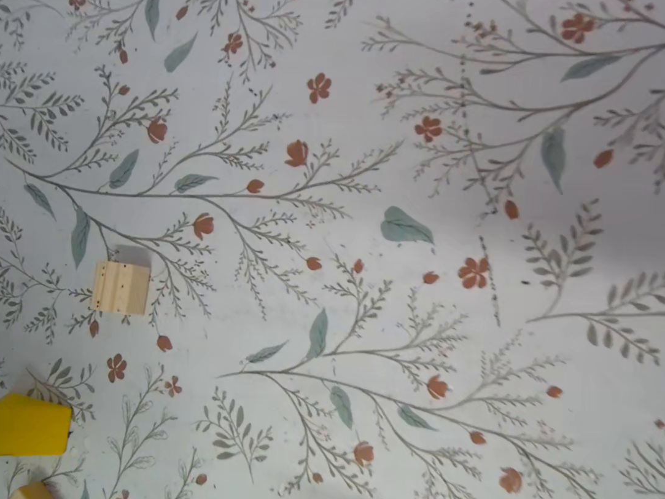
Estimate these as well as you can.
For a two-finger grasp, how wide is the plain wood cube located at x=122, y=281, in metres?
0.033 m
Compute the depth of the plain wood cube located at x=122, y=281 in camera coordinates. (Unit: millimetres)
258 mm
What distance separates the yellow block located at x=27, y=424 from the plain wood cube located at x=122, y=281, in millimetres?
107 mm
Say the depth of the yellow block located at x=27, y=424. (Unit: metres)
0.264 m
